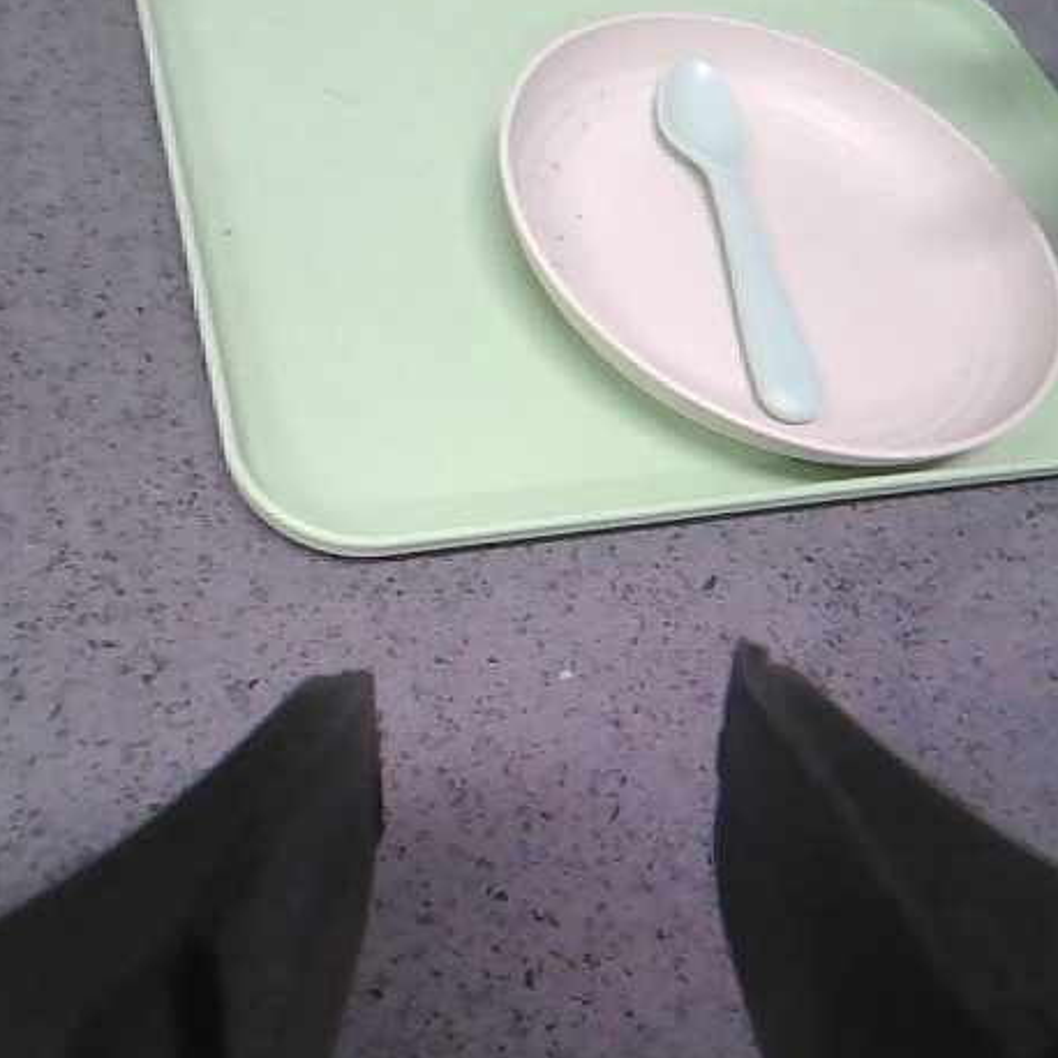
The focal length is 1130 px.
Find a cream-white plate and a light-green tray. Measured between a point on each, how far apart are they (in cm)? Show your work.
Cream-white plate: pixel (918, 264), depth ≈ 41.3 cm
Light-green tray: pixel (410, 396), depth ≈ 32.5 cm
Difference across the image ≈ 18.2 cm
Depth difference = 41.3 - 32.5 = 8.8 cm
Distance = sqrt(difference across the image^2 + depth difference^2) = sqrt(18.2^2 + 8.8^2) = 20.2 cm
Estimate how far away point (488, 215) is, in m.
0.374
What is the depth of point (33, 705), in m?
0.251
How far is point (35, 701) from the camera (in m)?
0.251
